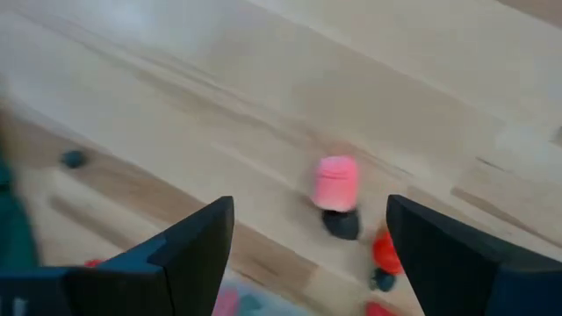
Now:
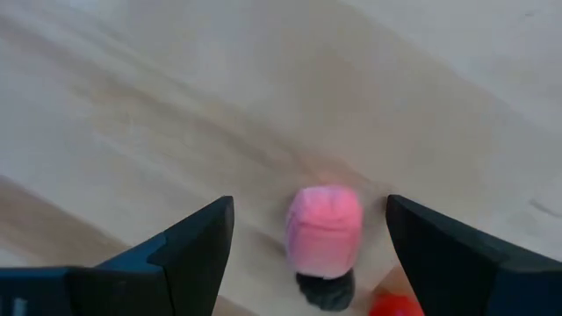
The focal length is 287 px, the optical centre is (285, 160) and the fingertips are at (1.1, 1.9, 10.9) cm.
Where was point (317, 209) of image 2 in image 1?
[329, 167]
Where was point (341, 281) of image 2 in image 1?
[349, 216]
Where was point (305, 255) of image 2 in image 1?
[322, 196]
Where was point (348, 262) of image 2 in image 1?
[351, 199]
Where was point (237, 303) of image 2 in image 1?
[279, 242]
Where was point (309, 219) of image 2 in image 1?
[324, 173]
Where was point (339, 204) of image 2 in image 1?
[343, 165]
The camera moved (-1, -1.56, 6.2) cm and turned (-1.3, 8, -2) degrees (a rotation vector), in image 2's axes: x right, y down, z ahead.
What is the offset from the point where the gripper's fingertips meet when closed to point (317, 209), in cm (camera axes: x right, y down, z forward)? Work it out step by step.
Same point in image 1: (329, 167)
Lens distortion: small
Without the rotation = (329, 167) rotated by (1.3, -8, 2) degrees = (288, 161)
Shift in y = 161 - 209 = -48 px
Pixels from centre = 161 - 160 = 1 px
Depth = (focal length × move down - pixels from centre × move ahead) / shift = (287 × (-1.56) - 1 × 6.2) / (-48) = (-447.72 - 6.2) / (-48) = -453.92 / (-48) = 9.5 cm
Right of the camera = (x - centre x) × depth / focal length = (317 - 285) × 9.5 / 287 = 1.1 cm
Down from the camera = (y - centre y) × depth / focal length = (209 - 160) × 9.5 / 287 = 1.6 cm
From the fingertips = (right, down, depth) - fingertips = (1.1, 1.6, 9.5) - (1.1, 1.9, 10.9) = (0.0, -0.3, -1.4) cm
Between the fingers? yes
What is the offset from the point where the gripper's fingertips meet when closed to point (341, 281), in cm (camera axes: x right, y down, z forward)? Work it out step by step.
Same point in image 1: (349, 216)
Lens distortion: small
Without the rotation = (349, 216) rotated by (1.3, -8, 2) degrees = (306, 210)
Shift in y = 210 - 281 = -71 px
Pixels from centre = 210 - 160 = 50 px
Depth = (focal length × move down - pixels from centre × move ahead) / shift = (287 × (-1.56) - 50 × 6.2) / (-71) = (-447.72 - 310) / (-71) = -757.72 / (-71) = 10.7 cm
Right of the camera = (x - centre x) × depth / focal length = (341 - 285) × 10.7 / 287 = 2.1 cm
Down from the camera = (y - centre y) × depth / focal length = (281 - 160) × 10.7 / 287 = 4.5 cm
From the fingertips = (right, down, depth) - fingertips = (2.1, 4.5, 10.7) - (1.1, 1.9, 10.9) = (1.0, 2.6, -0.2) cm
Between the fingers? no
